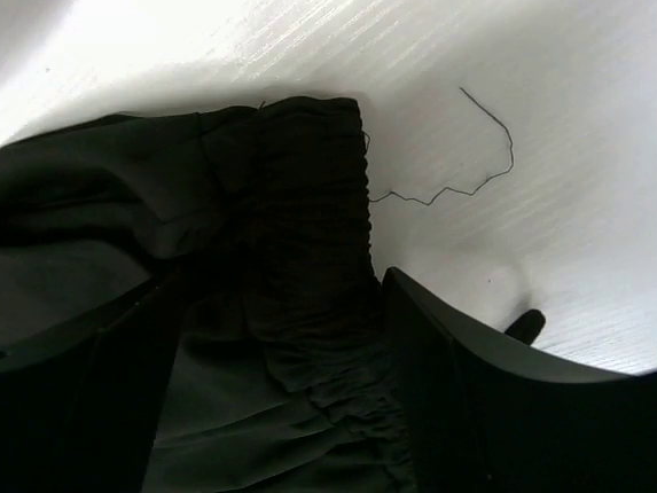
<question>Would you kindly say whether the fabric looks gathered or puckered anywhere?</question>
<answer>Yes, it does.</answer>
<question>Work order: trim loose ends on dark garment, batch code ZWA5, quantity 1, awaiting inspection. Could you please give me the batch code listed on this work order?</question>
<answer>ZWA5</answer>
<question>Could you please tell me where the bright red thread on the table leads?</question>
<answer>The loose thread is actually black or dark, not red, and it leads to the edge of the dark fabric.</answer>
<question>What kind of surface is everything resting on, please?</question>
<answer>A white, slightly shiny surface</answer>
<question>Looking at this frame, how far are the fingertips from the gathered elastic waistband at column 303, row 195? Report lengths in meters. Number only.</question>
<answer>0.03</answer>
